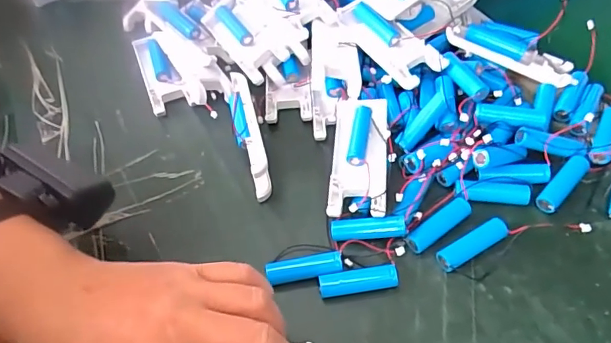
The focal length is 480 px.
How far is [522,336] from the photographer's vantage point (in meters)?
0.290

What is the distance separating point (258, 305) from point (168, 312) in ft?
0.146

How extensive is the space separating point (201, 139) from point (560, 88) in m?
0.293

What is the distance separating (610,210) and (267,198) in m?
0.238

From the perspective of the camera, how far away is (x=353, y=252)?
0.326 meters

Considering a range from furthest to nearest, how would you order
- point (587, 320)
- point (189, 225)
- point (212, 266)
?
point (189, 225) → point (587, 320) → point (212, 266)

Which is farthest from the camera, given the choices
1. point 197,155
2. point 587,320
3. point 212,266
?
point 197,155

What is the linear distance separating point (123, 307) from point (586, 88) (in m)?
0.367

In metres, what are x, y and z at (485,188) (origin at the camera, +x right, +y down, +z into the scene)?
(0.128, 0.012, 0.339)

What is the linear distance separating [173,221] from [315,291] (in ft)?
0.391

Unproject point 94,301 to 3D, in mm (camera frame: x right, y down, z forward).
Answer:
(-105, 64, 236)

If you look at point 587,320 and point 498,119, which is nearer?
point 587,320

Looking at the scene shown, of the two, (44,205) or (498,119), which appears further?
(498,119)

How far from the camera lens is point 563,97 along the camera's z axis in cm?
38.1

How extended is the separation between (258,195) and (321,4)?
0.179m

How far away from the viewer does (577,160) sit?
34.7 centimetres

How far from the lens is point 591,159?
35.0cm

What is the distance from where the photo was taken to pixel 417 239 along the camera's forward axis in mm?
322

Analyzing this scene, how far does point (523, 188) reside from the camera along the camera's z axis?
0.336 metres

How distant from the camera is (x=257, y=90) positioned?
16.18 inches

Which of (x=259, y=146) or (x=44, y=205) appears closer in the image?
(x=44, y=205)

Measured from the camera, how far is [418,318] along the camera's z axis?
0.982 ft

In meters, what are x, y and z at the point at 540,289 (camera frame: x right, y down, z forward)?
(0.150, 0.076, 0.306)
